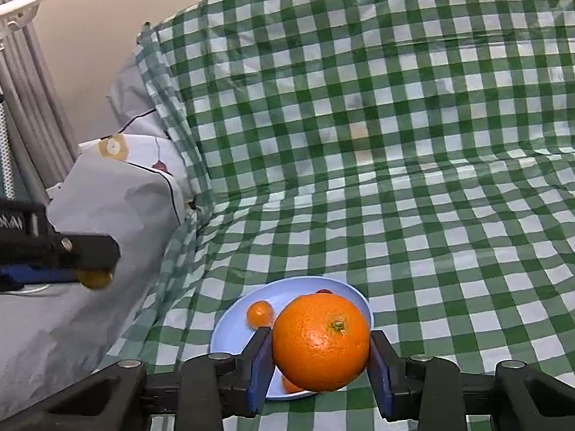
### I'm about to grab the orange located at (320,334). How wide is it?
3 centimetres

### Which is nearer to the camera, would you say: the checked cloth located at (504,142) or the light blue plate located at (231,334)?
the light blue plate

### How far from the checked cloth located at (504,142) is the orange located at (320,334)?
77 centimetres

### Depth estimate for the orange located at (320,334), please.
12 centimetres

